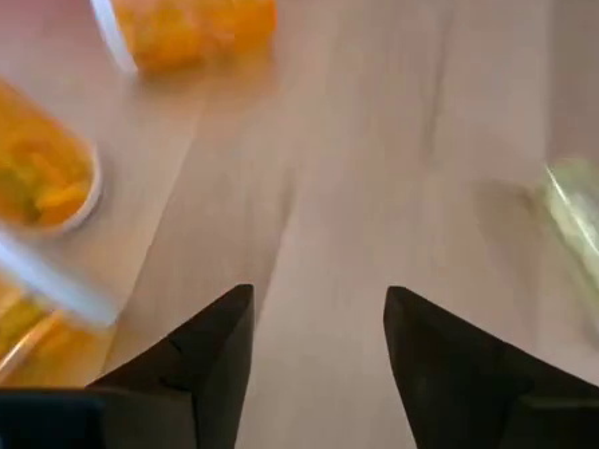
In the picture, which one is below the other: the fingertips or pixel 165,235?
The fingertips.
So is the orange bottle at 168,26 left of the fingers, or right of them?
Left.
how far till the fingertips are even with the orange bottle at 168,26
Approximately 0.092 metres.
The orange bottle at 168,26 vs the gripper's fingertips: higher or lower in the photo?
Higher.
